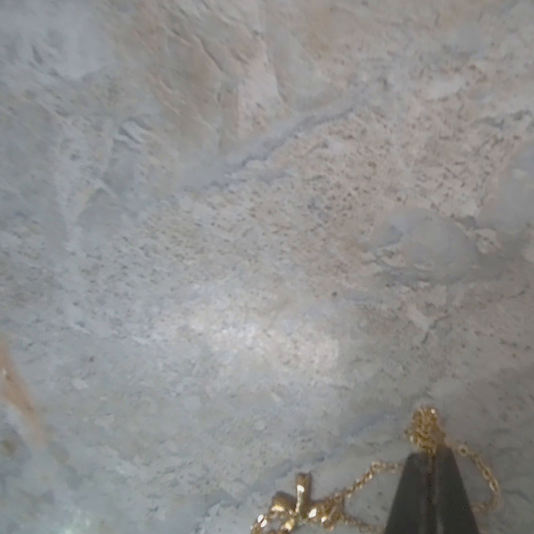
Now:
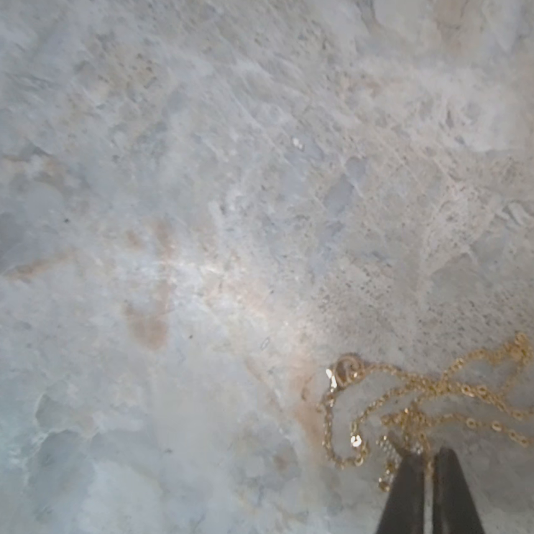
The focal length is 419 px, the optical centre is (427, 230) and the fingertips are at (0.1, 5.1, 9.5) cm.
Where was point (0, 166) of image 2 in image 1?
out of view
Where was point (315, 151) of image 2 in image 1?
out of view
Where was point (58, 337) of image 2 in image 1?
out of view
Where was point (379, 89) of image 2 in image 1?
out of view
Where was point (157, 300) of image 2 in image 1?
out of view
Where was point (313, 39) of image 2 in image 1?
out of view
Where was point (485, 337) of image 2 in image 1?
[149, 270]
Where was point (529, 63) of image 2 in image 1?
out of view
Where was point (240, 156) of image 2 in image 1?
out of view
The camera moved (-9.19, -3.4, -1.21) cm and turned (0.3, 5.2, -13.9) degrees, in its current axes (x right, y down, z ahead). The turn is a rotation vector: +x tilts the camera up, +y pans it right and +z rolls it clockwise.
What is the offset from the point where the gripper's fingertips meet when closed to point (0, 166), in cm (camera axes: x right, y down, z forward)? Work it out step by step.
Match in image 1: out of view, so can't triangulate
Estimated depth ≈ 10.3 cm
Right of the camera = (x - centre x) × depth / focal length = (0 - 427) × 10.3 / 419 = -10.5 cm
Down from the camera = (y - centre y) × depth / focal length = (166 - 230) × 10.3 / 419 = -1.6 cm
Offset = (right, down, depth) - fingertips = (-10.5, -1.6, 10.3) - (0.1, 5.1, 9.5) = (-10.6, -6.7, 0.8) cm
Would closing now pinch that exact spot? no
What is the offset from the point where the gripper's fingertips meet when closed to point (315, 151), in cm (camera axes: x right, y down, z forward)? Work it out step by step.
Match in image 1: out of view, so can't triangulate
Estimated depth ≈ 10.2 cm
Right of the camera = (x - centre x) × depth / focal length = (315 - 427) × 10.2 / 419 = -2.7 cm
Down from the camera = (y - centre y) × depth / focal length = (151 - 230) × 10.2 / 419 = -1.9 cm
Offset = (right, down, depth) - fingertips = (-2.7, -1.9, 10.2) - (0.1, 5.1, 9.5) = (-2.8, -7.0, 0.7) cm
Would closing now pinch that exact spot? no
